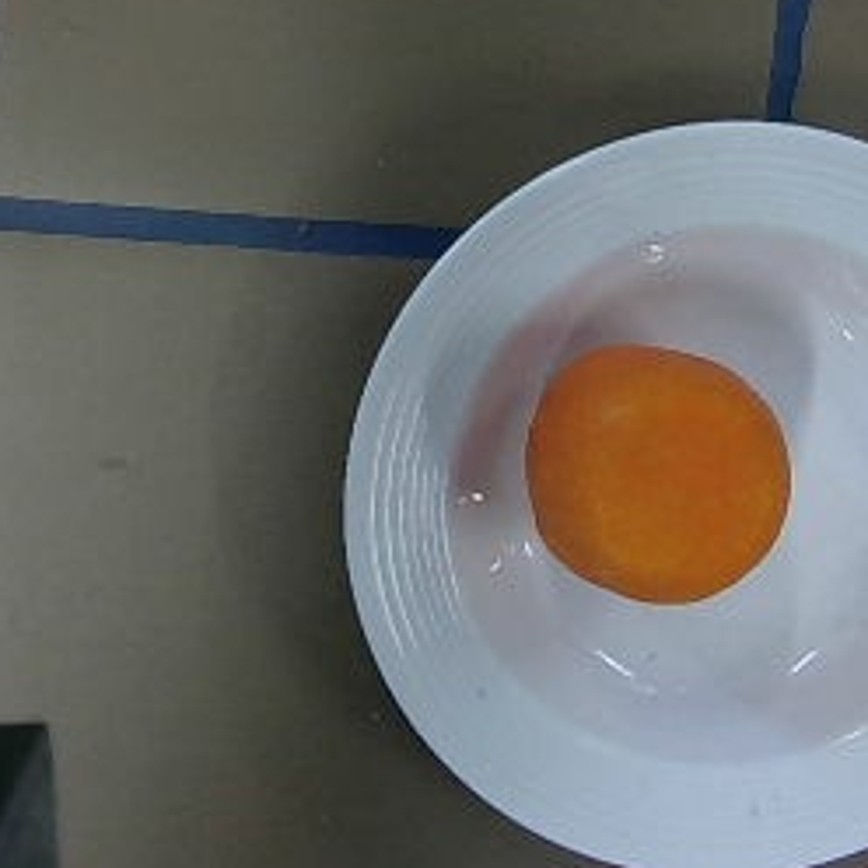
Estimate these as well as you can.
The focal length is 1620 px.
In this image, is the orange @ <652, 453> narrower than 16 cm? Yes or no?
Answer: Yes
